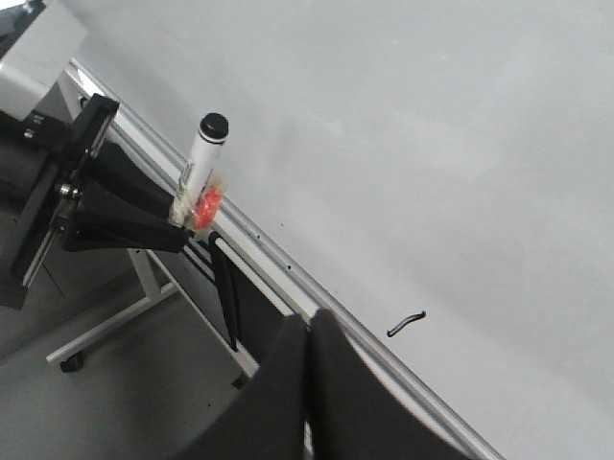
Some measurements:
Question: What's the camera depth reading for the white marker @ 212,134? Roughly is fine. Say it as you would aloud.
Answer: Twenty-five centimetres

